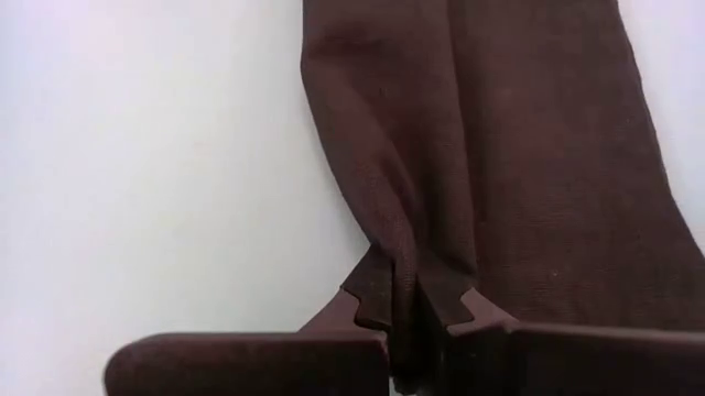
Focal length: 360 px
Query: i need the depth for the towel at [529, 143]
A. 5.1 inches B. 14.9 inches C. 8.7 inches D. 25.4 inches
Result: A.
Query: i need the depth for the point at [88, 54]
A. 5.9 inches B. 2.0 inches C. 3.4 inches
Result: A.
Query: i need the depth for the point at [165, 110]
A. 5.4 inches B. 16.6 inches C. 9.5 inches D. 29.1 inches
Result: A.
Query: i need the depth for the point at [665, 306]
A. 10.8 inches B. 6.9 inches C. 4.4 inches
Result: C.
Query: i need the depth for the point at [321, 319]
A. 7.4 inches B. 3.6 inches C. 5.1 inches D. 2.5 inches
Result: D.
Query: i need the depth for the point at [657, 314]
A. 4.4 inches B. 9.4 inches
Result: A.
